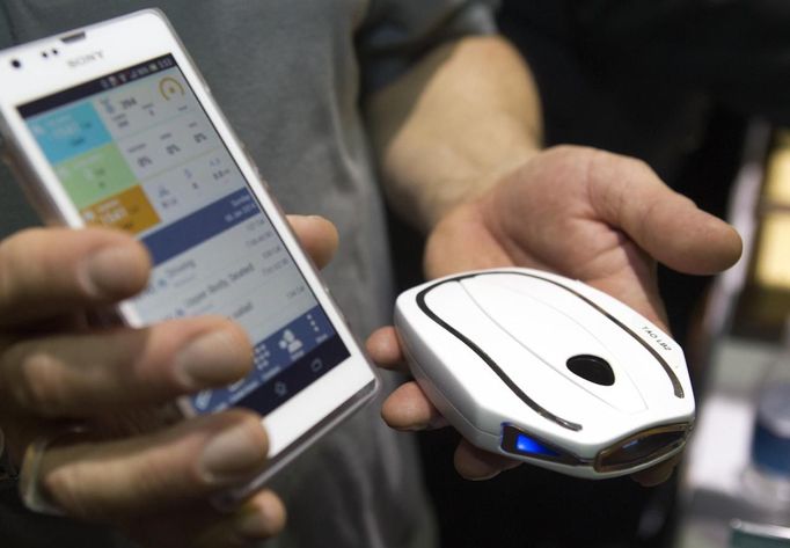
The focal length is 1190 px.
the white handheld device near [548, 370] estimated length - 0.091 metres.
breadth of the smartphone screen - 0.048 metres.
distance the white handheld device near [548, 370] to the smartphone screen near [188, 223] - 0.111 metres.
